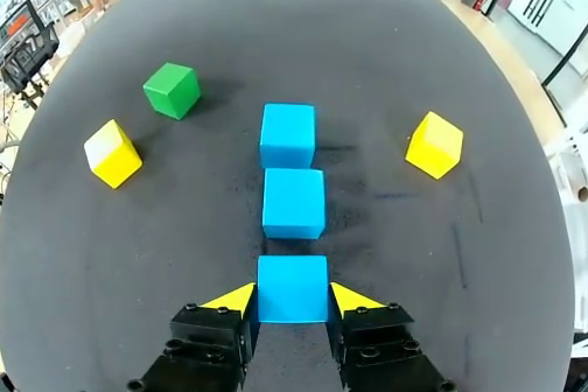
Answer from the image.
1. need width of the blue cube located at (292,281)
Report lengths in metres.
0.030 m.
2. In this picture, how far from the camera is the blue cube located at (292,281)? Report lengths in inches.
4.0 in.
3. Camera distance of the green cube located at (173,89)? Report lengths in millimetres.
143 mm.
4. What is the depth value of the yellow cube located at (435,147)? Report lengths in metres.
0.141 m.
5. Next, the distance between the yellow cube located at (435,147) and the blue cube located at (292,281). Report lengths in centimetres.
12.1 cm.
